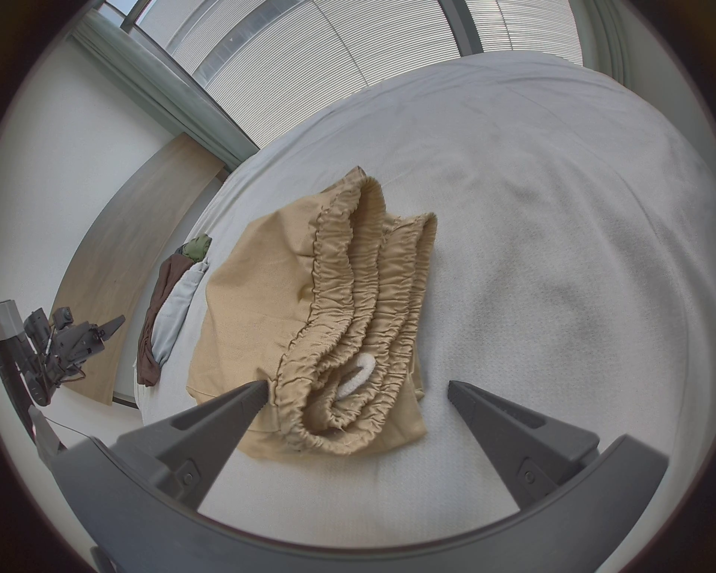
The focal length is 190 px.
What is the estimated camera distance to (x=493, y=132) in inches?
5.76

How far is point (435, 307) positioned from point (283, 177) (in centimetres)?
41.4

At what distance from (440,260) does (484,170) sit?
3.78 inches

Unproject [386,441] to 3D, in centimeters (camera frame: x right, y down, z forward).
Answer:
(1.5, 7.8, 8.1)

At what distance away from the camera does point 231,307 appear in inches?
5.42

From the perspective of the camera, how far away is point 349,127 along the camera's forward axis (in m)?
0.348

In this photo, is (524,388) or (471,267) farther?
(471,267)

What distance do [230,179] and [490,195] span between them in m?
1.321

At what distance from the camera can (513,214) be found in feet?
0.335

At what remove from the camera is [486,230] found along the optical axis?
0.359ft

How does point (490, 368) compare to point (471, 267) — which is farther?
point (471, 267)

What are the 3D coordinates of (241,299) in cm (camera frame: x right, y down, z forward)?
(-9.5, 1.0, 14.5)

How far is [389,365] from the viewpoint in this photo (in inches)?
3.31

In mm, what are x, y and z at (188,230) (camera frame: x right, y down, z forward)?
(-931, -308, 828)

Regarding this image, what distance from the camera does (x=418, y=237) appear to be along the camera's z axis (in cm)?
10.6

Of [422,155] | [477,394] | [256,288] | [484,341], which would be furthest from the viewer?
[422,155]

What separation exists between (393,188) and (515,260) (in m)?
0.128

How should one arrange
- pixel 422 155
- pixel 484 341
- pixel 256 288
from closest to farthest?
pixel 484 341 < pixel 256 288 < pixel 422 155

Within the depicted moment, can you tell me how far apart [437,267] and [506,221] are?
0.057 metres

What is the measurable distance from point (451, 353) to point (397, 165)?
19.6cm

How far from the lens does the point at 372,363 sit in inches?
3.21

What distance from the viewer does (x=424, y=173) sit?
16.3 centimetres

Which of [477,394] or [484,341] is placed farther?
[484,341]
